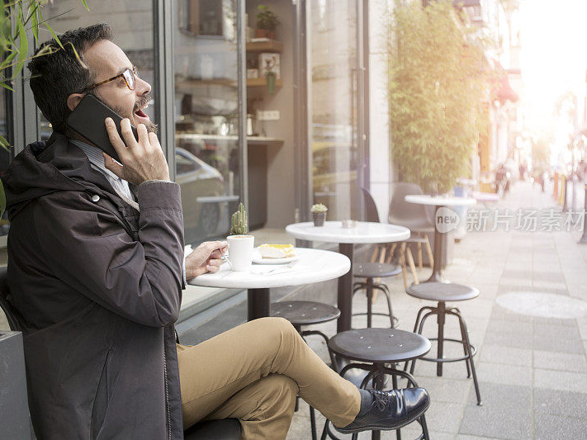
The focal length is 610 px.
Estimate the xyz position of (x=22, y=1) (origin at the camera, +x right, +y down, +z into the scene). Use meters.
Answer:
(-0.57, -0.46, 1.27)

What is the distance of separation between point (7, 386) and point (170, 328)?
1.77ft

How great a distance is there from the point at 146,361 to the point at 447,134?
6256 millimetres

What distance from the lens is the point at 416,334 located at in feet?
8.31

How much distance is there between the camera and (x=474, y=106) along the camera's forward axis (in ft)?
24.2

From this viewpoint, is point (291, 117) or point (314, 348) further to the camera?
point (291, 117)

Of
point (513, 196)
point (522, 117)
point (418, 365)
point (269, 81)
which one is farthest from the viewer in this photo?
point (522, 117)

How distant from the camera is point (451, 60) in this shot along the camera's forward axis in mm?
7177

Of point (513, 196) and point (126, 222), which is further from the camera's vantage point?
point (513, 196)

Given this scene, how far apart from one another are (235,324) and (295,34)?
3.07 meters

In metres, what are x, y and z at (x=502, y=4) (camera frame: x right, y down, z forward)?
(3.36, -3.47, 9.80)

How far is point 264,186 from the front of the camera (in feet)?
26.7

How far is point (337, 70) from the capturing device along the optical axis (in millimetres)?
6723

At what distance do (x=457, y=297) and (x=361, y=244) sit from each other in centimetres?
335

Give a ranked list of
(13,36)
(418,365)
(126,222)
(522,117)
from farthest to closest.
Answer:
(522,117) > (418,365) > (126,222) > (13,36)

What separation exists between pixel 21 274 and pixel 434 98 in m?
6.36

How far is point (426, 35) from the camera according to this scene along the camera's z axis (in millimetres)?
7131

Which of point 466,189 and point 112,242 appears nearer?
point 112,242

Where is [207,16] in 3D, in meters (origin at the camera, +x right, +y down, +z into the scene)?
(-0.72, -1.71, 5.10)

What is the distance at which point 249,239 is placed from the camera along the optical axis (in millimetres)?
2196

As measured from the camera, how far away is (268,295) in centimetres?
267

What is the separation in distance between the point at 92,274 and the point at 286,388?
75 cm

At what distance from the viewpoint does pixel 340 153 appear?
22.6 ft
